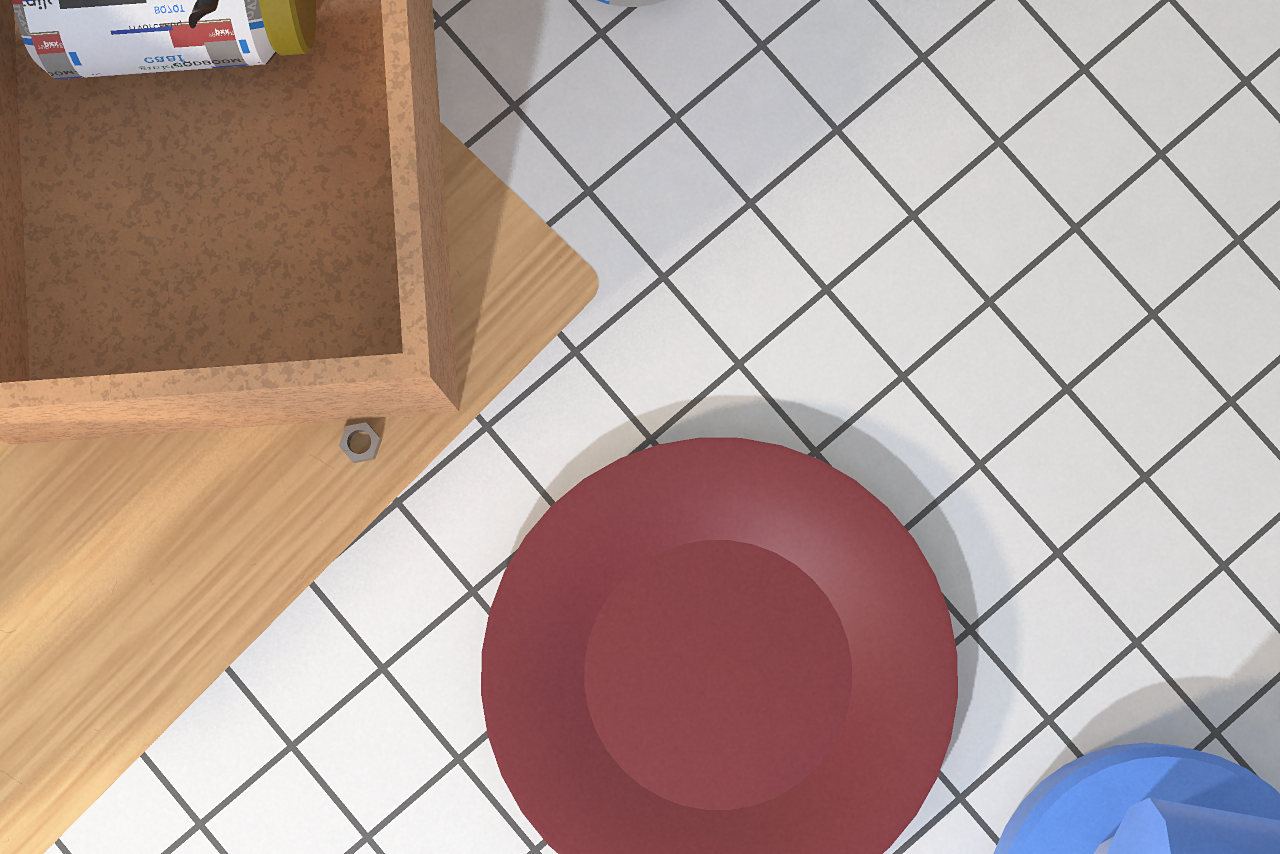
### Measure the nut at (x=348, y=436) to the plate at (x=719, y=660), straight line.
It comes to 19.1 centimetres.

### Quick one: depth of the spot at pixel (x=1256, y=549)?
Roughly 86.9 centimetres from the viewpoint.

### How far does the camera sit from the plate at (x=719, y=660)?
Approximately 86.0 centimetres.

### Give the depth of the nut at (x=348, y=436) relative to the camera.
The camera is 86.5 centimetres from the nut at (x=348, y=436).

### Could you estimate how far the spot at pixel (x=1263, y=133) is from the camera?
I'd say 88.8 centimetres.

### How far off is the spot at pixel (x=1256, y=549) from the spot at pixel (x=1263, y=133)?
It's about 18.9 centimetres.

